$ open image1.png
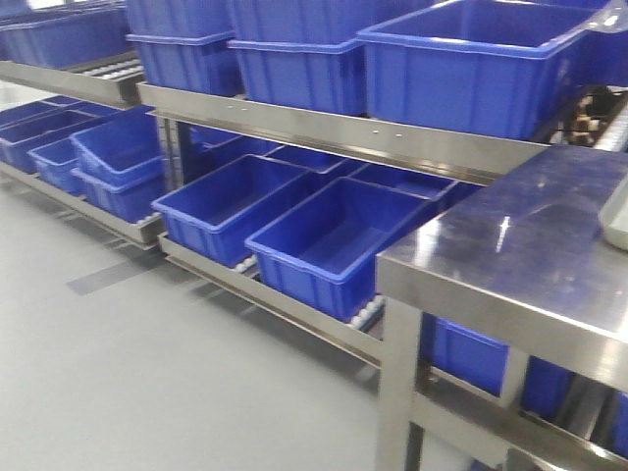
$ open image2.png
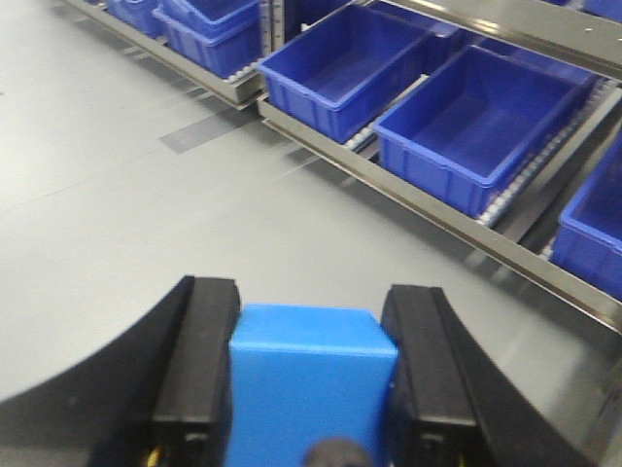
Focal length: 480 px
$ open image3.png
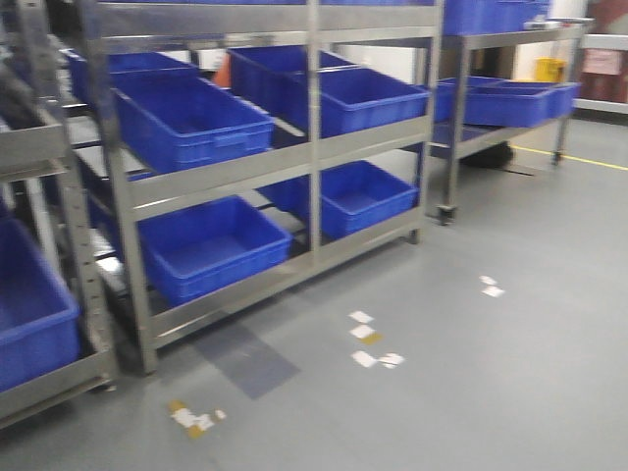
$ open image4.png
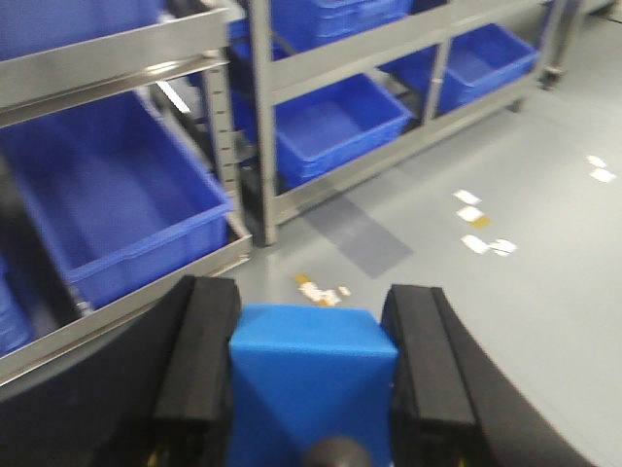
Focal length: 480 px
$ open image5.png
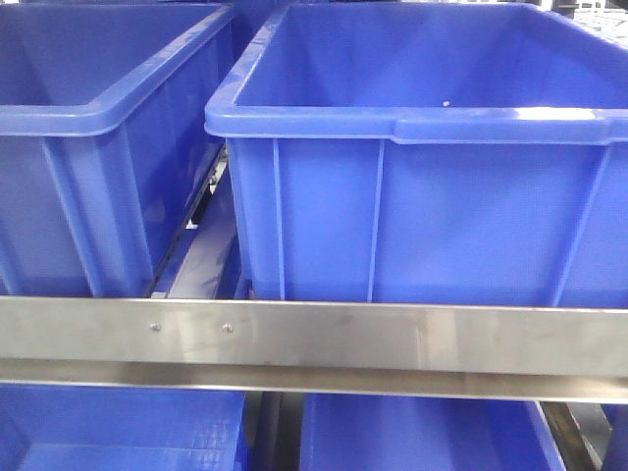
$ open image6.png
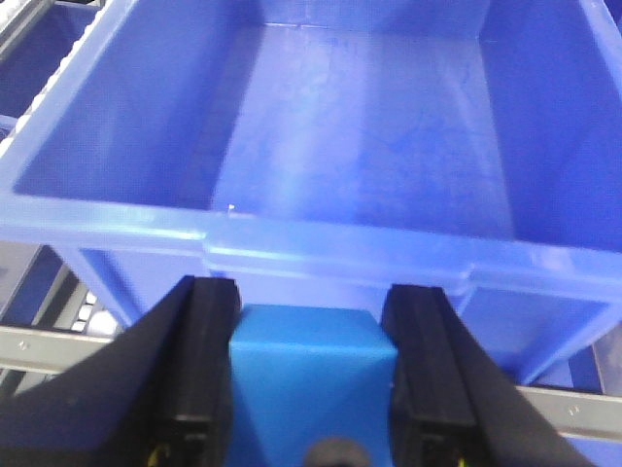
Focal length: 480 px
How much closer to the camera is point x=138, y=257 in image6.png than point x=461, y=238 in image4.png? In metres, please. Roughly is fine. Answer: 1.2 m
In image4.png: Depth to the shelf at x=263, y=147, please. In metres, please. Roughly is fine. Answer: around 1.3 m
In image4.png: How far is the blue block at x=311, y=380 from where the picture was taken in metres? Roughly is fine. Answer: around 0.1 m
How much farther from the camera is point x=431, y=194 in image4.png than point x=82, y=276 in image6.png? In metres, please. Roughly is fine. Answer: 1.2 m
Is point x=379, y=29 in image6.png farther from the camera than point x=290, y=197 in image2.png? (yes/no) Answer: no
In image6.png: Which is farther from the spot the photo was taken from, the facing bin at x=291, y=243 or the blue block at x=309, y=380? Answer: the facing bin
